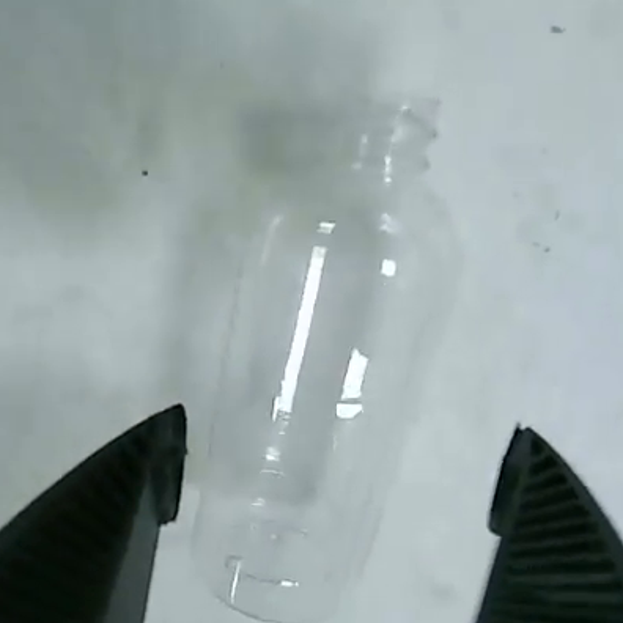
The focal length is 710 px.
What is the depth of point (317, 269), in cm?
16.2
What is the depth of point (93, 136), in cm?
15.0
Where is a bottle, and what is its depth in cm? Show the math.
Location: (346, 288)
Opposite edges: (227, 345), (420, 370)
Apparent size = √((420 − 227)² + (370 − 345)²) = 195 px
True size ≈ 4.7 cm
Depth = focal length × true size ÷ apparent size = 710 × 4.7 ÷ 195 = 17.1 cm
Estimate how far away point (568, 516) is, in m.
0.10
